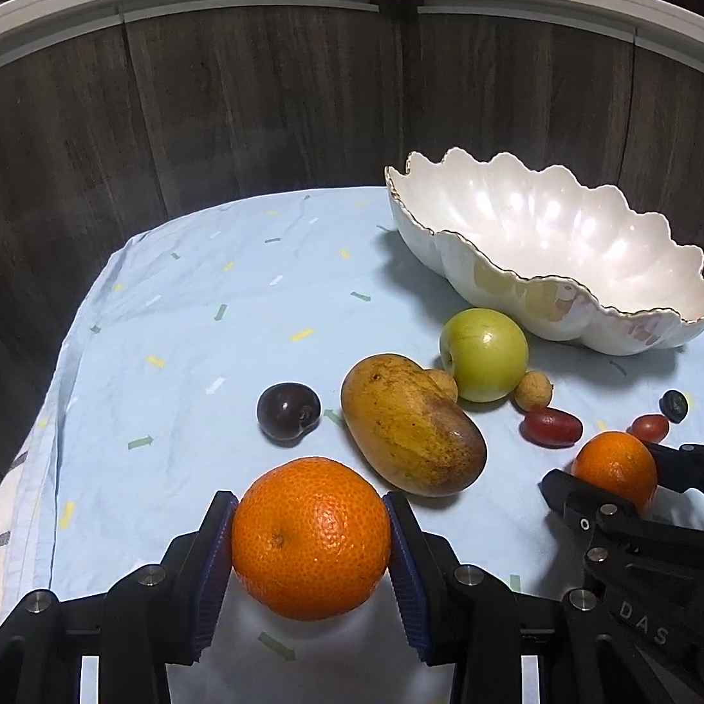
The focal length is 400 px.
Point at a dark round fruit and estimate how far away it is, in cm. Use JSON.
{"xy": [286, 408], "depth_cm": 18.0}
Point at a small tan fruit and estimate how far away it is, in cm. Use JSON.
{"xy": [533, 394], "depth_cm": 18.1}
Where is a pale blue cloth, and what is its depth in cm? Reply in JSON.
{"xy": [215, 306], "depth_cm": 27.2}
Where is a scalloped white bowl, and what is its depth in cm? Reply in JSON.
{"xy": [558, 254], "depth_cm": 30.1}
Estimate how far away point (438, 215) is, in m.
0.310
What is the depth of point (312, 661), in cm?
12.2
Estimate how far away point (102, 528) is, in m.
0.161
